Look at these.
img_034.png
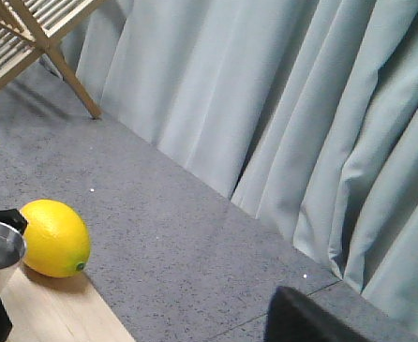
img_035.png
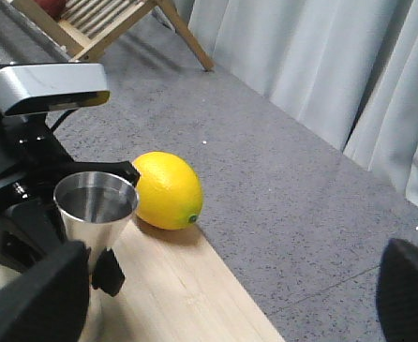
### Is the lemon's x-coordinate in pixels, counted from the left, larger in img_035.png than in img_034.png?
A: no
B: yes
B

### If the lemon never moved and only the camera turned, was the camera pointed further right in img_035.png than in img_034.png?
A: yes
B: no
B

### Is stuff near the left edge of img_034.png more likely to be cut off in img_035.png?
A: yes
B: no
B

